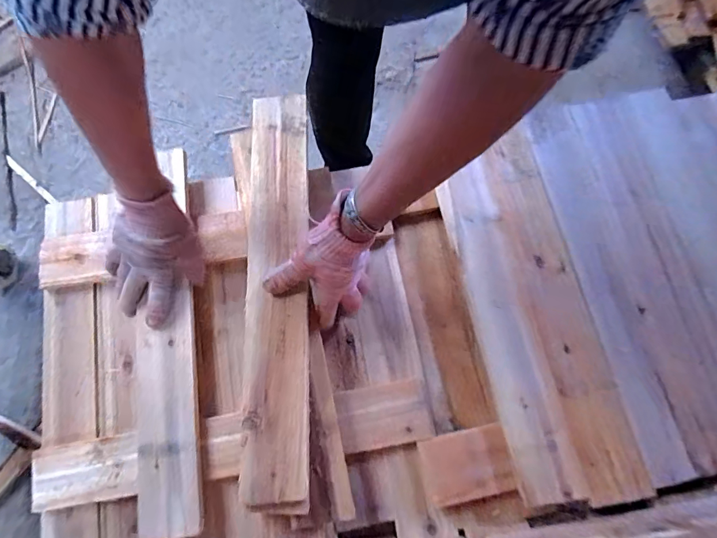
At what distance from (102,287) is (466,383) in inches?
21.07

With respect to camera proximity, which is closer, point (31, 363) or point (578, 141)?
point (578, 141)

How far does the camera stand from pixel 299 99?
552 mm

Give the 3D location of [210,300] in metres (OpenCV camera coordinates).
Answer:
(-0.214, 0.046, 0.566)

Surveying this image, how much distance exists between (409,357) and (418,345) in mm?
21

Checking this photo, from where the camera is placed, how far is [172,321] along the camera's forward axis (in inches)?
20.57

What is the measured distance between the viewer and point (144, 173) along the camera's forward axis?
420mm

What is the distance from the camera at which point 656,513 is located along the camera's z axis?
528 millimetres

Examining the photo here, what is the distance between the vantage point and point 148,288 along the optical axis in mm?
514

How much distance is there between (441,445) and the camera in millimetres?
537

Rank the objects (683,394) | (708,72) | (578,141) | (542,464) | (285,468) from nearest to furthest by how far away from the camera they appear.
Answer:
(285,468), (542,464), (683,394), (578,141), (708,72)

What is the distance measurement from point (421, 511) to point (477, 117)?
45.7 centimetres

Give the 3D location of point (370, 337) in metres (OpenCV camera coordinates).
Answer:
(0.013, 0.096, 0.571)

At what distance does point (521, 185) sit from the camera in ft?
2.012

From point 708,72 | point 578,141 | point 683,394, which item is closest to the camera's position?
point 683,394

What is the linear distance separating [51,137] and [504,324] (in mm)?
1392

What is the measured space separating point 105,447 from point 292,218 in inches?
14.98

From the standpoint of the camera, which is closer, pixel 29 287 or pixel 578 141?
pixel 578 141

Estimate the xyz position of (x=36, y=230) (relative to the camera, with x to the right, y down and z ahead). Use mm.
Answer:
(-934, -111, 1094)

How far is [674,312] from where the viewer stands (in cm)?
59.0

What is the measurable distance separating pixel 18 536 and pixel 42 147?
1047mm

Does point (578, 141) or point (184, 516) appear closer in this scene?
point (184, 516)

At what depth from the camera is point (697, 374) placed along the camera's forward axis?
0.574 metres
